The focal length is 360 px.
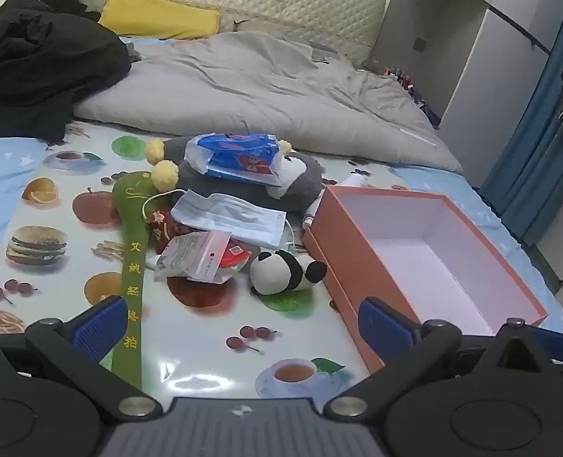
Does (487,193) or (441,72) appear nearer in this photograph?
(441,72)

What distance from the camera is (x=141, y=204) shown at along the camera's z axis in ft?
1.70

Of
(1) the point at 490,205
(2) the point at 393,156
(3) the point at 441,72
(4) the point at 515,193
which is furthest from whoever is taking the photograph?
(1) the point at 490,205

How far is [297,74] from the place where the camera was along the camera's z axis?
123.9 cm

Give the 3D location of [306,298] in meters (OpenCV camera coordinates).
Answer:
(0.039, 0.105, 0.539)

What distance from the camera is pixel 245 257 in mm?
488

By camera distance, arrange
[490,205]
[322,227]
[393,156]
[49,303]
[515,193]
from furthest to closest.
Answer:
1. [490,205]
2. [515,193]
3. [393,156]
4. [322,227]
5. [49,303]

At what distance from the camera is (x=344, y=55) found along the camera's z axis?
2038 mm

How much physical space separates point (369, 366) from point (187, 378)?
0.794 feet

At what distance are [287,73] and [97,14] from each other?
3.797ft

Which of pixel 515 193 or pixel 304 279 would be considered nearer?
pixel 304 279

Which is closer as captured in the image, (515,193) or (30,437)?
(30,437)

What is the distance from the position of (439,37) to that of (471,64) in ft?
1.17

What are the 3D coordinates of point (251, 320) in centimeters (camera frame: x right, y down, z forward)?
(-3.9, 12.5, 47.6)

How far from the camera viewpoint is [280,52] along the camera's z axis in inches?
49.11

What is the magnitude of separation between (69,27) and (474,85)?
7.061 ft

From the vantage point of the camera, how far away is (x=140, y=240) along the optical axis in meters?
0.48

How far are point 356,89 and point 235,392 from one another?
125.6cm

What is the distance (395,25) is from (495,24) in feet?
2.21

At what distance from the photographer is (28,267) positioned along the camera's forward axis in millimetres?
406

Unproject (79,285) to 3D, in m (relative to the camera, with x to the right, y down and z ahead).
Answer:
(-0.266, 0.078, 0.422)

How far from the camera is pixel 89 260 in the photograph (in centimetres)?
46.0

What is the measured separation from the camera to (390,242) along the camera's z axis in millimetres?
719
